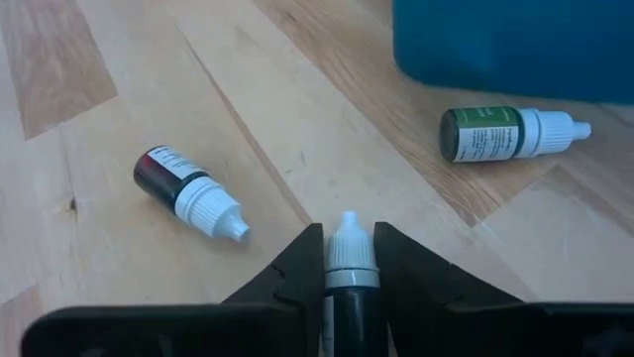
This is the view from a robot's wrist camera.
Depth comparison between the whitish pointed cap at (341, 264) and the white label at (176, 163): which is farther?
It's the white label.

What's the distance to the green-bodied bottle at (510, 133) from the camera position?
About 107 millimeters.

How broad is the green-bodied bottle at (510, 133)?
Best guess: 17 millimeters.

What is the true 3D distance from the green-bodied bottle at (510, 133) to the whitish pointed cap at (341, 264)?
Around 72 millimeters.

